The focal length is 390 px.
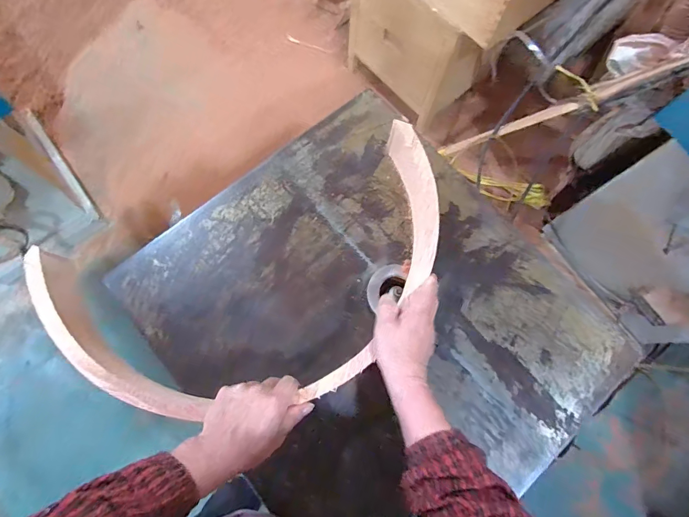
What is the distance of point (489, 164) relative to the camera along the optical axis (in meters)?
1.459

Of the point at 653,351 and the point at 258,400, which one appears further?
the point at 653,351

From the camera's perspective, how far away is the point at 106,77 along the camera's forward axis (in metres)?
1.643

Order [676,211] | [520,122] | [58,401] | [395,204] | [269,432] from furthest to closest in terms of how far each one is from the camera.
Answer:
[58,401], [520,122], [676,211], [395,204], [269,432]

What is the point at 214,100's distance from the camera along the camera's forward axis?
5.549 feet

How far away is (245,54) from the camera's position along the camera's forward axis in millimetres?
1741

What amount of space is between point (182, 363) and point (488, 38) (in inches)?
42.15

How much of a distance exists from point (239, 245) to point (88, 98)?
4.810ft

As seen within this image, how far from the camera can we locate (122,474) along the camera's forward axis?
0.381 metres

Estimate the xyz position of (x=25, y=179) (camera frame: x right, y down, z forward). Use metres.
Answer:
(-1.005, -0.249, 1.228)

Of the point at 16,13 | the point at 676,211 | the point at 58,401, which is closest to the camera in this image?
the point at 676,211

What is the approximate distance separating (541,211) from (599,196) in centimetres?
29.5

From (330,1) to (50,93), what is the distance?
126.1cm

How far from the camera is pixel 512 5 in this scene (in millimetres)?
967

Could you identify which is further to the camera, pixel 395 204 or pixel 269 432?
pixel 395 204

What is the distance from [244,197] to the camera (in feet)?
2.163

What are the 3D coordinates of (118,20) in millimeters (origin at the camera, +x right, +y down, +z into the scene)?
(-999, -1050, 1718)

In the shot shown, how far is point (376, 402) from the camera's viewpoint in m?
0.570

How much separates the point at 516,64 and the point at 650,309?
3.027 feet

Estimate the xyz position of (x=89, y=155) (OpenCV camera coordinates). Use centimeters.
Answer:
(-103.5, -41.9, 158.3)

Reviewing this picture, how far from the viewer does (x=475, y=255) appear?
0.634 m

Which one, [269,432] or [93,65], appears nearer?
[269,432]

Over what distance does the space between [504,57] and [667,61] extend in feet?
2.062
